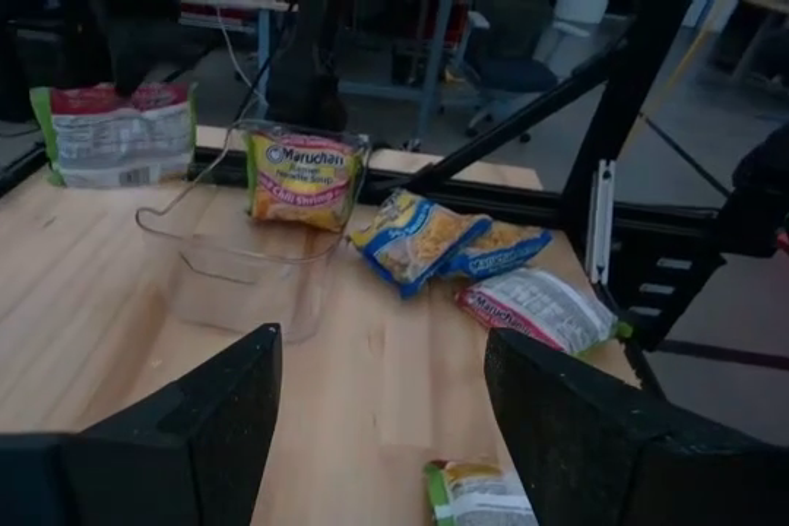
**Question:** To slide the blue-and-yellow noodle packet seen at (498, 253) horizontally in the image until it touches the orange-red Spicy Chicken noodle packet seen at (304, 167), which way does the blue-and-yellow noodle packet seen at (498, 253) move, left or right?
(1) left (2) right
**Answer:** 1

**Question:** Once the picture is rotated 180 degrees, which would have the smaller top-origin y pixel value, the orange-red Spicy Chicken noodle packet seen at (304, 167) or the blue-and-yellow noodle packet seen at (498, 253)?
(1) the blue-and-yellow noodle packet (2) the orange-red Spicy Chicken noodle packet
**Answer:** 1

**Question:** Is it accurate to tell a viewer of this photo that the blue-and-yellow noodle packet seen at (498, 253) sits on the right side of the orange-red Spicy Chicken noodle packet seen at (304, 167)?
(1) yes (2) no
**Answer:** 1

